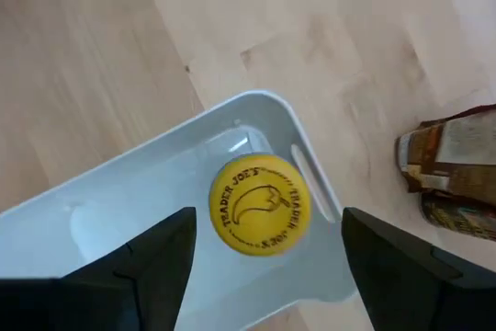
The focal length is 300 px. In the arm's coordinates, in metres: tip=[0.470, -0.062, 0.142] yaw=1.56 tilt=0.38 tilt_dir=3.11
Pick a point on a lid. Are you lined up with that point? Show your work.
Lid: at (259, 194)
Going straight down, the gripper lands at: (264, 209)
Gap right in the image ~ -0.002 m
Gap up in the image ~ 0.007 m
Image right, in the arm's axes = (cos(yaw), sin(yaw)) = (cos(1.56), sin(1.56)) = (0.011, 1.000)
Image up, in the arm's axes = (-sin(yaw), cos(yaw)) = (-1.000, 0.011)
Move = gap right * image right + gap up * image up = -0.002 * (0.011, 1.000) + 0.007 * (-1.000, 0.011) = (-0.007, -0.002) m
Target = tip + move = (0.470, -0.062) + (-0.007, -0.002) = (0.463, -0.064) m
Distance to move = sqrt((-0.007)**2 + (-0.002)**2) = 0.007 m
Lined up (within 0.02 m)? 0.007 < 0.02, so yes
